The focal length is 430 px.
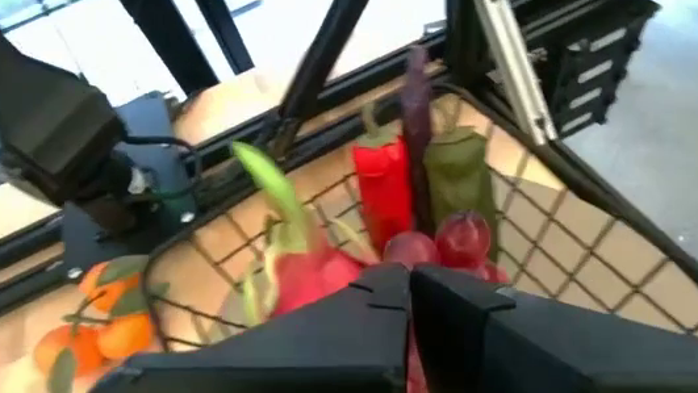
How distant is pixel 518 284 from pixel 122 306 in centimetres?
30.9

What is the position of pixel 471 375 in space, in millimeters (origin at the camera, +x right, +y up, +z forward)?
(18, -26, 59)

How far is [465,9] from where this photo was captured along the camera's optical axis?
396 millimetres

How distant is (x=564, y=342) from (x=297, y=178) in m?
0.398

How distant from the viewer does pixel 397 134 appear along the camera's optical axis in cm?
26.2

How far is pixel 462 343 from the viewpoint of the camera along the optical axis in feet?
0.214

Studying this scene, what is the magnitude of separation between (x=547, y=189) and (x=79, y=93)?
0.373m

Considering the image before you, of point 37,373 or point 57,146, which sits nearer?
point 57,146

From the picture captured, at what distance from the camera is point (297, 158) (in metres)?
0.427

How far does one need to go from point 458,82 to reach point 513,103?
8.2 centimetres

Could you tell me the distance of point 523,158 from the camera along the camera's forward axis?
1.290ft

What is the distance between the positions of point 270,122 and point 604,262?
11.84 inches

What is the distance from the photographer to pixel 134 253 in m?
0.369

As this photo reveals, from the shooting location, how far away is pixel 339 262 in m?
0.254

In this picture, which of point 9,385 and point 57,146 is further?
point 9,385

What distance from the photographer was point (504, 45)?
14.97 inches

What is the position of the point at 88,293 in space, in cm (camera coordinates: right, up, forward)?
(-20.8, -7.8, 34.3)

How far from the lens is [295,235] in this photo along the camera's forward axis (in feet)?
0.811

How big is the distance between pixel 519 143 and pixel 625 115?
1.035 metres

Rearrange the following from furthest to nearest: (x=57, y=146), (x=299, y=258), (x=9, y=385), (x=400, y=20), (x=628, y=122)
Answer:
(x=628, y=122) → (x=400, y=20) → (x=9, y=385) → (x=57, y=146) → (x=299, y=258)

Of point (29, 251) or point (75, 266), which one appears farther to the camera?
point (29, 251)

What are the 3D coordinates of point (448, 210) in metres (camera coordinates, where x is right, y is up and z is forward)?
(0.064, -0.009, 0.272)

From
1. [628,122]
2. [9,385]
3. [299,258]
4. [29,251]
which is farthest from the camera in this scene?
[628,122]
